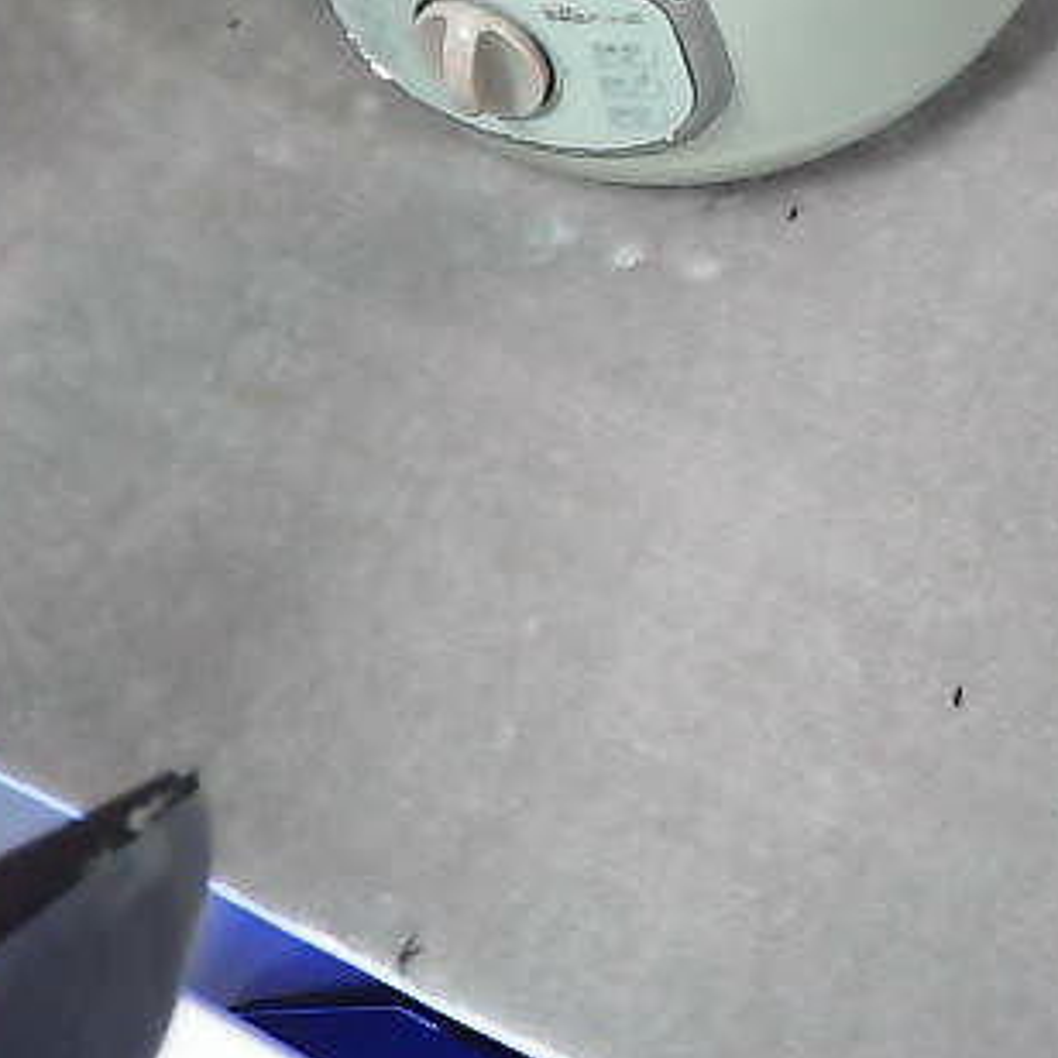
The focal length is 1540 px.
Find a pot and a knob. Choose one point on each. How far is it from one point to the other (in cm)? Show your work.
Pot: at (716, 12), depth ~ 39.8 cm
Knob: at (496, 73), depth ~ 41.4 cm
Offset in the image plane ~ 6.0 cm
Depth offset = 41.4 - 39.8 = 1.6 cm
Total distance = sqrt(offset in the image plane**2 + depth offset**2) = sqrt(6.0**2 + 1.6**2) = 6.2 cm
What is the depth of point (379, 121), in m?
0.516
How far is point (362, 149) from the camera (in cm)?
51.3
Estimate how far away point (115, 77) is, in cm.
53.4
